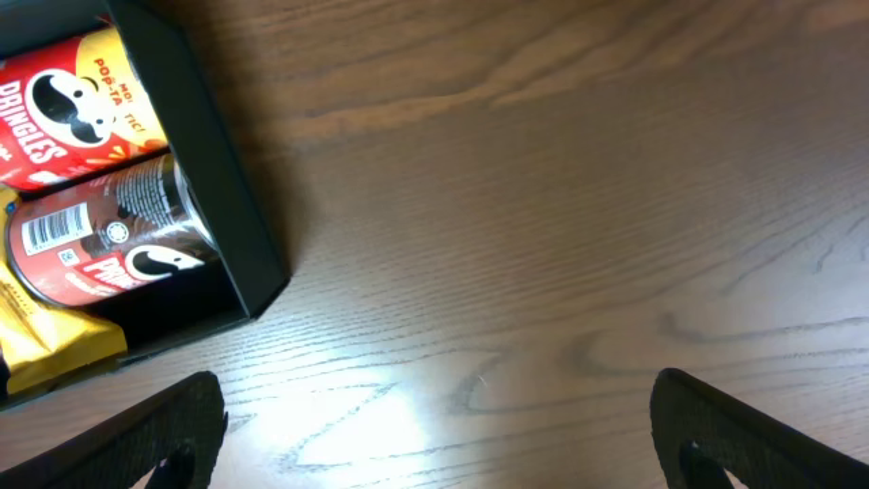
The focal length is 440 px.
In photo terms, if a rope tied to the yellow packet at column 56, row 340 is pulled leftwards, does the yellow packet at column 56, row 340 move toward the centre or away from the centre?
Away from the centre

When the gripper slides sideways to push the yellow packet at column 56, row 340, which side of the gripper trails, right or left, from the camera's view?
Right

